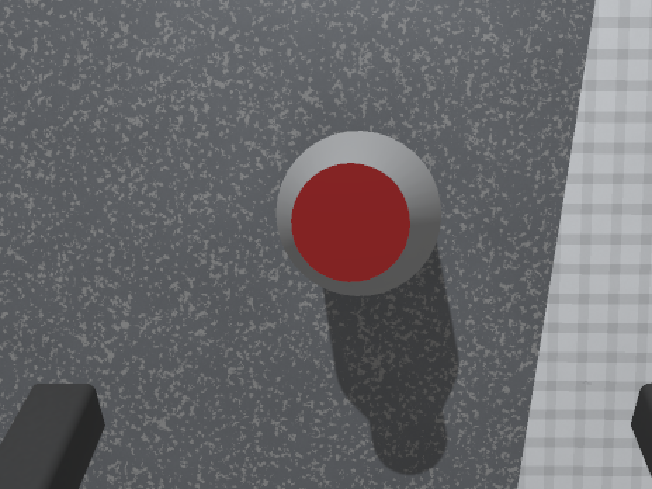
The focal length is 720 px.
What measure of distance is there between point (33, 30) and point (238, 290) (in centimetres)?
14.0

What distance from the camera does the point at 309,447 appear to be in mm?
325

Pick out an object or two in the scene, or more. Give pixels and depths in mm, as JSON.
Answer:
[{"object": "bottle", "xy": [359, 214], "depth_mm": 182}]

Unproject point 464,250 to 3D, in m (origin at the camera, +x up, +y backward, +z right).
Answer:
(-0.003, -0.310, 0.060)

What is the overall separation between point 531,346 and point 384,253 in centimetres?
15.6

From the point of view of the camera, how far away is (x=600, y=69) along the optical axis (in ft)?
0.978

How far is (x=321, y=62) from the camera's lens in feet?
1.013

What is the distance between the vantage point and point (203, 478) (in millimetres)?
331

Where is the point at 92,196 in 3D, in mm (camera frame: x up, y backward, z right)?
(21, -324, -101)

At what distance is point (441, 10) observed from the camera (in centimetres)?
30.2

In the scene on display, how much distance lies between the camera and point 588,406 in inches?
12.28

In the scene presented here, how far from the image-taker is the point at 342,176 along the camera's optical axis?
0.181m

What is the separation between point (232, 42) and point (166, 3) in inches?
1.26

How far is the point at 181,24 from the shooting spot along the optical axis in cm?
31.3
